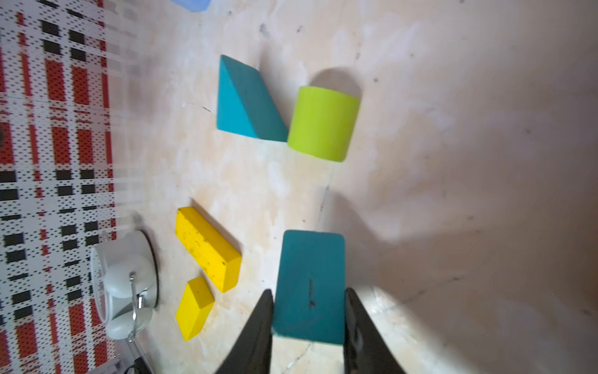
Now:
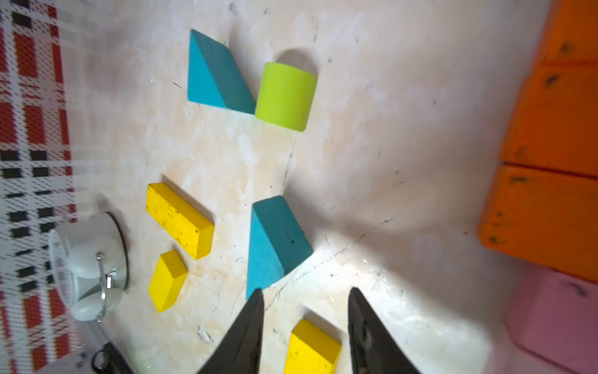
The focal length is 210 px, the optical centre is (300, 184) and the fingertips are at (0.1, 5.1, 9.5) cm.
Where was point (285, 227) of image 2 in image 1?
[313, 276]
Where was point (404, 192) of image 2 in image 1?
[482, 244]
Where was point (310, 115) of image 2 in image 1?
[351, 143]
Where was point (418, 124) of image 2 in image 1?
[501, 158]
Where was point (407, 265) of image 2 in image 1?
[489, 341]
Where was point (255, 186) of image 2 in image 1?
[286, 219]
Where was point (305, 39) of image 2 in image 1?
[345, 57]
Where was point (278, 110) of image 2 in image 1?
[314, 139]
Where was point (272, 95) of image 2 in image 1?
[306, 123]
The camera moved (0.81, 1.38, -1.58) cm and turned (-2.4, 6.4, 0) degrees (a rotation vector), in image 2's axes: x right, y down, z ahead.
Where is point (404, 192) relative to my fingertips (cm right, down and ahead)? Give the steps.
Match in image 1: (482, 244)
Lens distortion: small
With the camera's turn undone = (482, 244) rotated by (2.4, -6.4, 0) degrees = (443, 230)
Shift in x = 443 − 404 = 39 px
Pixels from centre = 443 − 300 = 143 px
Depth = (focal length × move right − pixels from centre × move ahead) ÷ shift = (210 × 0.81 − 143 × (-1.58)) ÷ 39 = (170.1 − (-225.94)) ÷ 39 = 396.04 ÷ 39 = 10.2 cm
Right of the camera = (x − centre x) × depth ÷ focal length = (404 − 300) × 10.2 ÷ 210 = 5.1 cm
Down from the camera = (y − centre y) × depth ÷ focal length = (192 − 184) × 10.2 ÷ 210 = 0.4 cm
From the fingertips = (right, down, depth) − fingertips = (5.1, 0.4, 10.2) − (0.1, 5.1, 9.5) = (5.0, -4.7, 0.7) cm
Between the fingers? no
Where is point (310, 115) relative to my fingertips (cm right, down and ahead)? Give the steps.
Match in image 1: (351, 143)
Lens distortion: small, but non-square pixels can throw off triangulation
Depth by eye ≈ 12.3 cm
Right of the camera ≈ 0.6 cm
Down from the camera ≈ -3.8 cm
From the fingertips = (right, down, depth) − fingertips = (0.6, -3.8, 12.3) − (0.1, 5.1, 9.5) = (0.5, -8.9, 2.8) cm
Between the fingers? no
